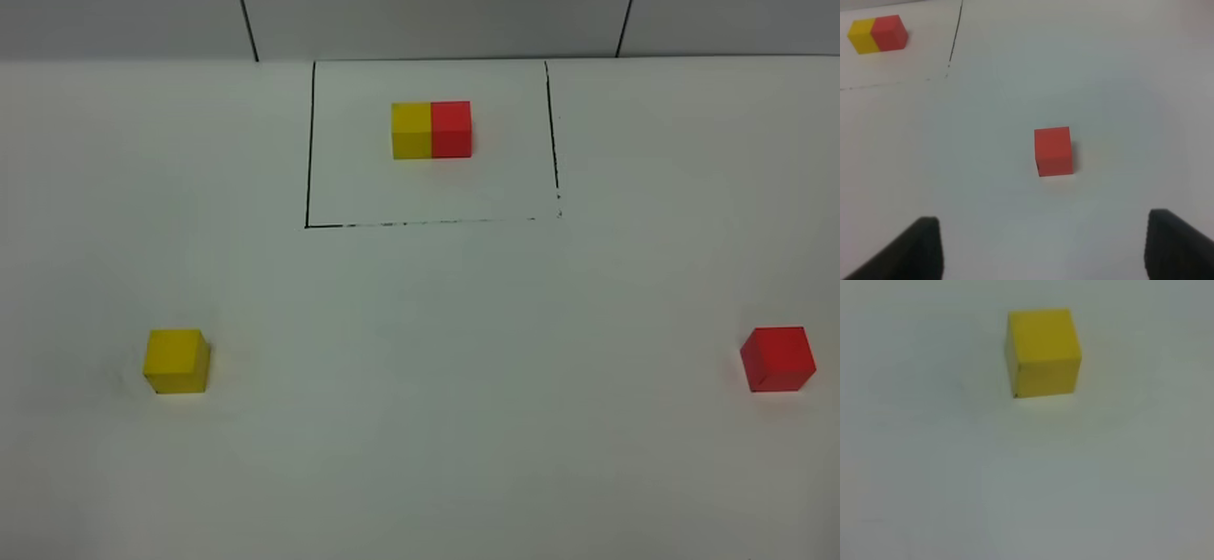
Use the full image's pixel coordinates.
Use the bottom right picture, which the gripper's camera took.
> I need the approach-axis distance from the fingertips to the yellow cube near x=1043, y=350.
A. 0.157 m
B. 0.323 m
A. 0.157 m
